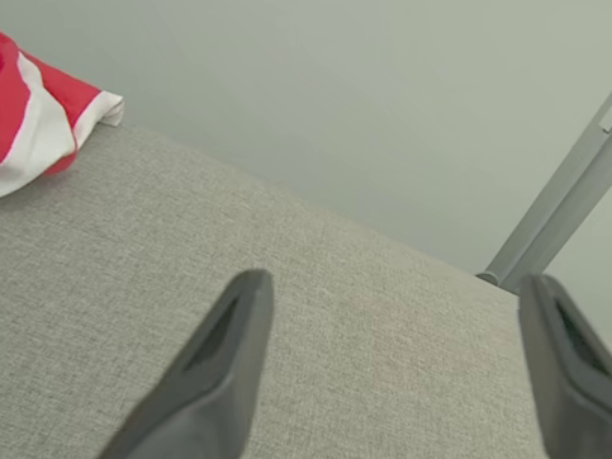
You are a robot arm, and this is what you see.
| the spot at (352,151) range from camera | 73.6 centimeters |
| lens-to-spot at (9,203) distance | 31.3 centimeters |
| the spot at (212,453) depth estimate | 7.9 centimeters |
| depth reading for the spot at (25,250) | 29.0 centimeters |
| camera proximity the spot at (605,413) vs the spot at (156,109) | The spot at (605,413) |
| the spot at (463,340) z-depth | 37.4 centimeters |
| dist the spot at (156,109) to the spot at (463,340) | 50.1 centimeters |
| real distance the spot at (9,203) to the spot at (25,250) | 3.7 centimeters |
